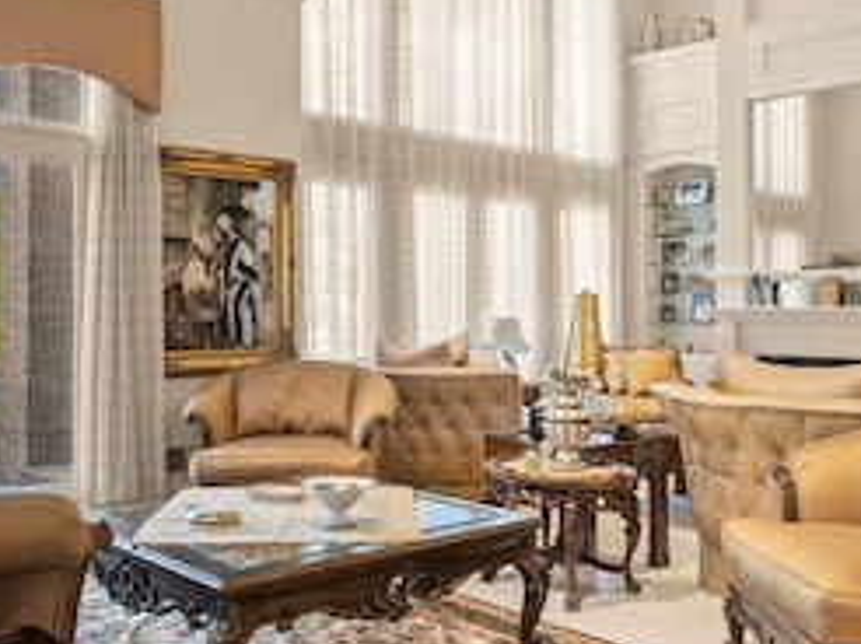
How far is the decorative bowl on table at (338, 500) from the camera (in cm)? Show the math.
Edge pixels: (304, 485), (373, 485)
Actual size ≈ 21.5 cm
Size in the image = 373 - 304 = 69 px
Focal length ≈ 970 px
Depth = focal length × actual size / size in the image = 970 × 21.5 / 69 = 302.2 cm
